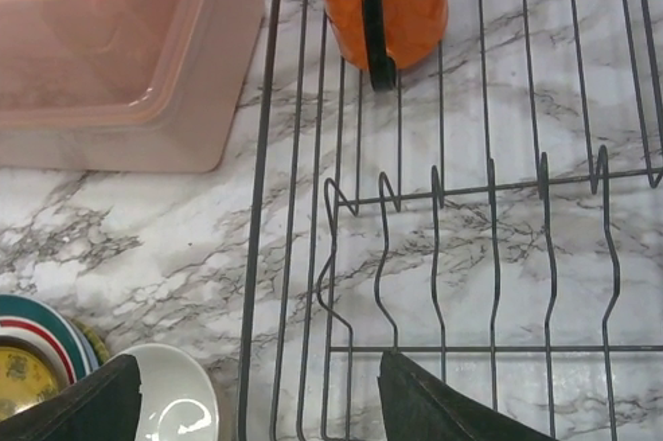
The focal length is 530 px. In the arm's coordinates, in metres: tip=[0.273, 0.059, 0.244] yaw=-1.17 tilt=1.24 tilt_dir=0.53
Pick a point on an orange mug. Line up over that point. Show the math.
Orange mug: pixel (387, 15)
Where the gripper would land: (397, 431)
Offset right in the image ≈ 0.032 m
Offset up in the image ≈ 0.261 m
Image right, in the arm's axes = (cos(yaw), sin(yaw)) = (cos(-1.17), sin(-1.17)) = (0.390, -0.921)
Image up, in the arm's axes = (-sin(yaw), cos(yaw)) = (0.921, 0.390)
Move = offset right × image right + offset up × image up = 0.032 × (0.390, -0.921) + 0.261 × (0.921, 0.390) = (0.253, 0.072) m
Target = tip + move = (0.273, 0.059) + (0.253, 0.072) = (0.526, 0.131) m
Length of the move = √(0.253² + 0.072²) = 0.263 m
Already lined up (within 0.02 m)? 0.263 ≥ 0.02, so no
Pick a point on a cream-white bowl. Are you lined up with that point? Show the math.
Cream-white bowl: pixel (184, 422)
Where the gripper would land: (397, 431)
Offset right in the image ≈ -0.163 m
Offset up in the image ≈ 0.015 m
Image right, in the arm's axes = (cos(yaw), sin(yaw)) = (cos(-1.17), sin(-1.17)) = (0.390, -0.921)
Image up, in the arm's axes = (-sin(yaw), cos(yaw)) = (0.921, 0.390)
Move = offset right × image right + offset up × image up = -0.163 × (0.390, -0.921) + 0.015 × (0.921, 0.390) = (-0.050, 0.156) m
Target = tip + move = (0.273, 0.059) + (-0.050, 0.156) = (0.223, 0.215) m
Length of the move = √((-0.050)² + 0.156²) = 0.164 m
Lined up (within 0.02 m)? 0.164 ≥ 0.02, so no
